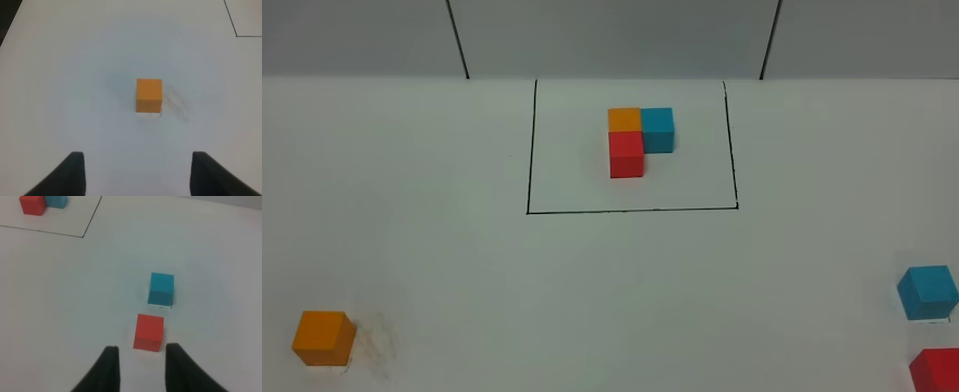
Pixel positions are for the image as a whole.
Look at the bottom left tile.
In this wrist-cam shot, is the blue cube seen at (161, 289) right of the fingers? yes
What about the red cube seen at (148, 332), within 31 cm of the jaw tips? yes
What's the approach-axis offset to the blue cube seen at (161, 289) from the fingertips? Something like 27.5 cm.
